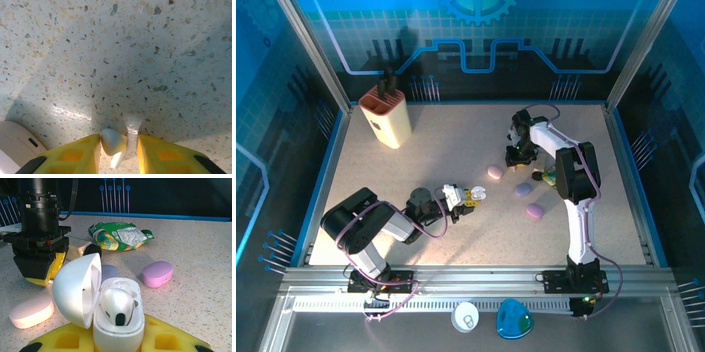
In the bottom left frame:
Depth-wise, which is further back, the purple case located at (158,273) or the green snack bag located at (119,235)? green snack bag
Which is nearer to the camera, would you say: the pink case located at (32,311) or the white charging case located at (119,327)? white charging case
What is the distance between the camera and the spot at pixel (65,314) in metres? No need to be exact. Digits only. 0.06
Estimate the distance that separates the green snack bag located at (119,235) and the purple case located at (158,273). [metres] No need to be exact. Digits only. 0.18
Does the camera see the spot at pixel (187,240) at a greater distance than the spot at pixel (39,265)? Yes.
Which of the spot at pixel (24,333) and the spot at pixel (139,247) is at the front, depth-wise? spot at pixel (24,333)
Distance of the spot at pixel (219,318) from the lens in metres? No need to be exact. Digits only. 0.23
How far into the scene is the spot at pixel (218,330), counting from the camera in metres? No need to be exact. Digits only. 0.22
